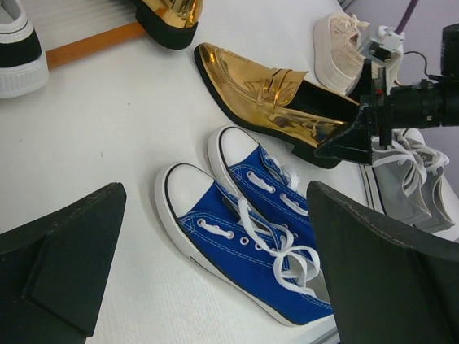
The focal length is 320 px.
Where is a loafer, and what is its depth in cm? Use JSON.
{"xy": [270, 102], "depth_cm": 47.8}
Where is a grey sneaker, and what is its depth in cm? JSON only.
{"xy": [397, 175], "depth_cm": 55.4}
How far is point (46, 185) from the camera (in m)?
0.339
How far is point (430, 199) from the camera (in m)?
0.548
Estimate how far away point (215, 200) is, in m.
0.372
